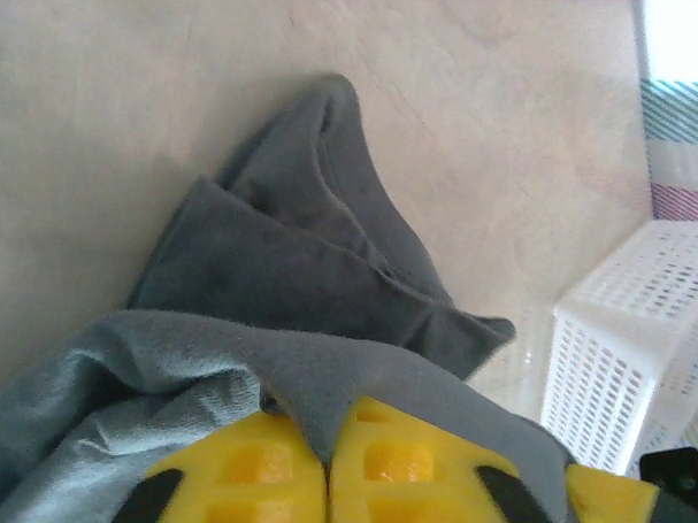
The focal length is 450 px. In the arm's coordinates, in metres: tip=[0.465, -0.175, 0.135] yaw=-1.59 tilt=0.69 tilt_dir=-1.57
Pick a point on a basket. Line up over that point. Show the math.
Basket: pixel (622, 378)
Going straight down, the gripper lands at: (139, 247)
Error right in the picture ≈ 0.335 m
Error up in the picture ≈ -0.191 m
Picture right, in the arm's axes = (cos(yaw), sin(yaw)) = (cos(-1.59), sin(-1.59)) = (-0.019, -1.000)
Picture up, in the arm's axes = (-sin(yaw), cos(yaw)) = (1.000, -0.019)
Move = error right * picture right + error up * picture up = 0.335 * (-0.019, -1.000) + (-0.191) * (1.000, -0.019) = (-0.197, -0.331) m
Target = tip + move = (0.465, -0.175) + (-0.197, -0.331) = (0.268, -0.506) m
Distance to move = sqrt((-0.197)^2 + (-0.331)^2) = 0.385 m
Already lined up (within 0.02 m)? 0.385 >= 0.02, so no
